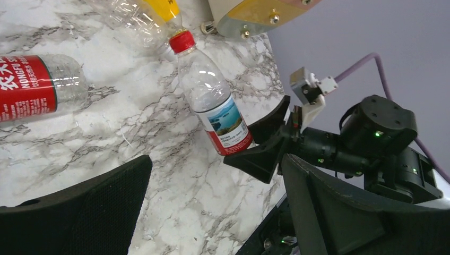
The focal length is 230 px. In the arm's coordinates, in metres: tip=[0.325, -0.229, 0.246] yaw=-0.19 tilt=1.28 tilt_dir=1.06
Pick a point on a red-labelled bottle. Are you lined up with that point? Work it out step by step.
Red-labelled bottle: at (32, 87)
Where the gripper would land, going straight down: (89, 176)
Error right in the image ≈ -0.082 m
Error up in the image ≈ 0.078 m
Image right, in the arm's axes = (cos(yaw), sin(yaw)) = (cos(-0.19), sin(-0.19)) = (0.982, -0.189)
Image up, in the arm's axes = (-sin(yaw), cos(yaw)) = (0.189, 0.982)
Move = error right × image right + error up × image up = -0.082 × (0.982, -0.189) + 0.078 × (0.189, 0.982) = (-0.066, 0.092) m
Goal = tip + move = (0.325, -0.229) + (-0.066, 0.092) = (0.259, -0.137) m
Distance to move = √((-0.066)² + 0.092²) = 0.113 m
Lined up (within 0.02 m)? 0.113 ≥ 0.02, so no
